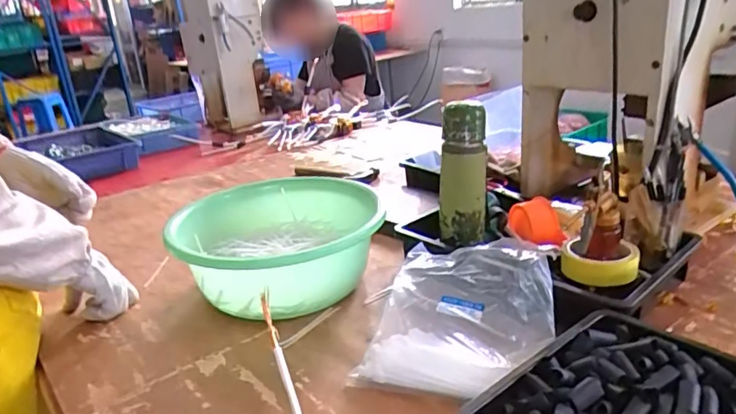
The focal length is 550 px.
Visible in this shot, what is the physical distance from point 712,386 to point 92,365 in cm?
67.4

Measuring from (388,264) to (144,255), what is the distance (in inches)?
17.67

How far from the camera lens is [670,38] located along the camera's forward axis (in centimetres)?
76.5

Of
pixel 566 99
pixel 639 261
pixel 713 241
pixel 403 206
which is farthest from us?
pixel 566 99

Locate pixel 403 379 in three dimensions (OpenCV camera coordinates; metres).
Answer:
(0.038, 0.188, 0.600)

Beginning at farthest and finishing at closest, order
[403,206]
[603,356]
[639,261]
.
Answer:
[403,206] → [639,261] → [603,356]

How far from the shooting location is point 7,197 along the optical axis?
60.5cm

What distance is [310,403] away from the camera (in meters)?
0.588

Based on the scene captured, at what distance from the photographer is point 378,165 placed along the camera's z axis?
132.3 centimetres

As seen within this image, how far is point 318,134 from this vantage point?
163.0cm

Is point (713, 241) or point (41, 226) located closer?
point (41, 226)

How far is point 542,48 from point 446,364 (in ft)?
1.876

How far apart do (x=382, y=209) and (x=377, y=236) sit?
17.5 cm

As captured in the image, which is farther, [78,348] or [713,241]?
[713,241]

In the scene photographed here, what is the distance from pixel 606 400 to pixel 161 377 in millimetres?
481

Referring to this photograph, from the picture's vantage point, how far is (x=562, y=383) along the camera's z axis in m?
0.493

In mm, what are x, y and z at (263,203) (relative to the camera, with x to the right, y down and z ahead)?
(-173, -5, 905)

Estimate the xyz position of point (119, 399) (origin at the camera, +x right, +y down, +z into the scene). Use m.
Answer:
(-0.277, 0.214, 0.611)

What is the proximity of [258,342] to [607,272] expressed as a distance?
0.451m

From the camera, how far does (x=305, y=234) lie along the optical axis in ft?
2.831

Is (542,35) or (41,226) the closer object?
(41,226)

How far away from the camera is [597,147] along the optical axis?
3.633ft

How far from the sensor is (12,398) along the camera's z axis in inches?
26.89
